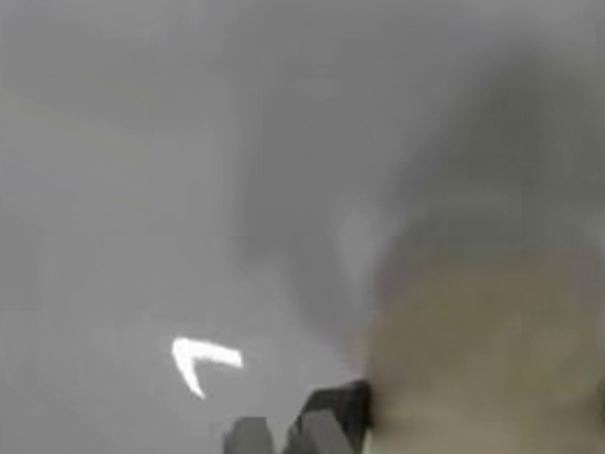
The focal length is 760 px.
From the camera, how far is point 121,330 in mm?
248

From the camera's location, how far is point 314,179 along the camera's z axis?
0.788 feet

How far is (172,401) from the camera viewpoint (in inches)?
9.79

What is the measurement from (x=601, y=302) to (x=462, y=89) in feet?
0.271

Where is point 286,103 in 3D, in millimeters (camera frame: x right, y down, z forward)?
(-4, -38, 239)

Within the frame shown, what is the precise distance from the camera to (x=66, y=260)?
24.7 cm

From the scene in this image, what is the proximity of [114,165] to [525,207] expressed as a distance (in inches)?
5.00

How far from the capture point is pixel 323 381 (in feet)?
0.803

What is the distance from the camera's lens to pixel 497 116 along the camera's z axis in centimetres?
23.5

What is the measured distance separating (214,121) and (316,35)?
4.1cm

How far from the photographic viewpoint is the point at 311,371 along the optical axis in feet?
0.804

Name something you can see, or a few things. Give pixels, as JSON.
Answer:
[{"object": "baozi", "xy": [492, 348]}]

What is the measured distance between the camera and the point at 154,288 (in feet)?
0.810

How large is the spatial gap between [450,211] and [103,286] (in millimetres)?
109

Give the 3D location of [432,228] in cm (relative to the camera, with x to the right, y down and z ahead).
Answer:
(4.1, 0.0, 23.9)
